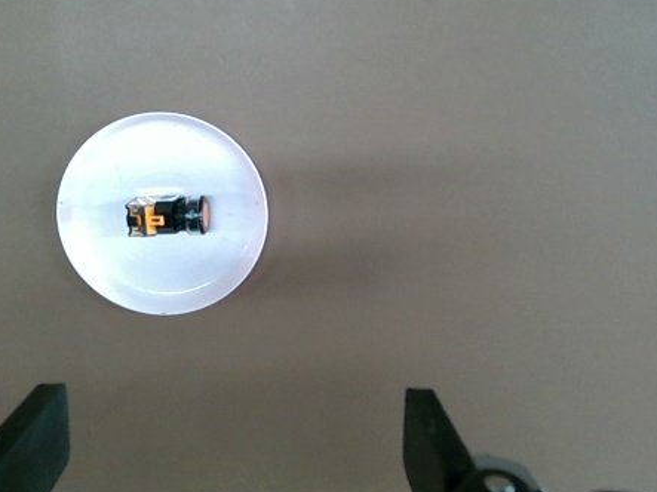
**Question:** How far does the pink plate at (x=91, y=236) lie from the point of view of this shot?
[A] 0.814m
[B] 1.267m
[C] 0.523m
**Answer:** [C] 0.523m

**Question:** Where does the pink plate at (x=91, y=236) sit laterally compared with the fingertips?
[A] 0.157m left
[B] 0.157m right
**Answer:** [A] 0.157m left

